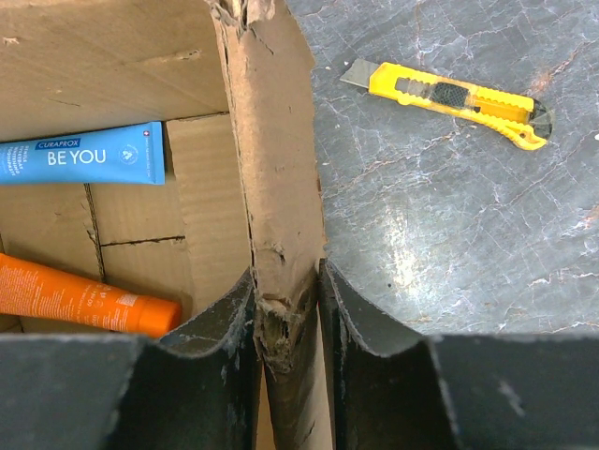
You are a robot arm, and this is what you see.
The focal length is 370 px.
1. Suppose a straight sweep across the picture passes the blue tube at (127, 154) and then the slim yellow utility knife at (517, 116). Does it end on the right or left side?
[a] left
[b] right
[b] right
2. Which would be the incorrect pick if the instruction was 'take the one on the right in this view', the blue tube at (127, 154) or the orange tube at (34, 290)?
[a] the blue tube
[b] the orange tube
[b] the orange tube
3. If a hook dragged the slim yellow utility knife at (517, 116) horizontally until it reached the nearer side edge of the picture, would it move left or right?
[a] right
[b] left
[a] right
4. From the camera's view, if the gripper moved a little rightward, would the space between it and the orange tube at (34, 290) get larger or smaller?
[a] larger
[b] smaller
[a] larger
